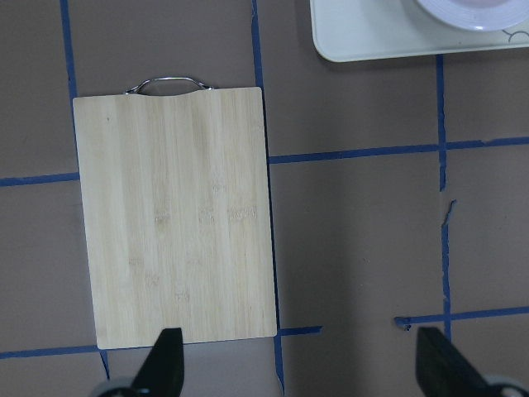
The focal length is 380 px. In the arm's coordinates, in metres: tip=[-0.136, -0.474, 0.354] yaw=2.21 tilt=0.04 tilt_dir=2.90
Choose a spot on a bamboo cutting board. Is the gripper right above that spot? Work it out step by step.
Bamboo cutting board: pixel (173, 165)
Where the gripper would land: (268, 221)
Offset right in the picture: about -0.123 m
Offset up in the picture: about 0.075 m
Picture right, in the arm's axes = (cos(yaw), sin(yaw)) = (cos(2.21), sin(2.21)) = (-0.597, 0.803)
Picture up, in the arm's axes = (-sin(yaw), cos(yaw)) = (-0.803, -0.597)
Move = offset right * picture right + offset up * picture up = -0.123 * (-0.597, 0.803) + 0.075 * (-0.803, -0.597) = (0.013, -0.144) m
Target = tip + move = (-0.136, -0.474) + (0.013, -0.144) = (-0.123, -0.618) m
Distance to move = sqrt(0.013^2 + (-0.144)^2) = 0.145 m
Lined up (within 0.02 m)? 0.145 >= 0.02, so no
